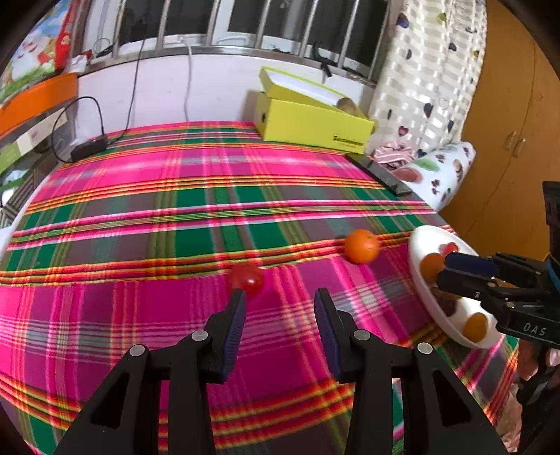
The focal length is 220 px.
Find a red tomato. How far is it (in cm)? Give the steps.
Location: (246, 277)
Edge pixels: (229, 270), (262, 286)
Apparent span = √((262 − 229)² + (286 − 270)²) = 37 px
True span ≈ 2.7 cm
Distance = focal length × true span ÷ apparent span = 220 × 2.7 ÷ 37 = 16.1 cm
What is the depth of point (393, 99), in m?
0.55
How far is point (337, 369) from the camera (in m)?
0.07
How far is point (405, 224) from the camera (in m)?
0.29
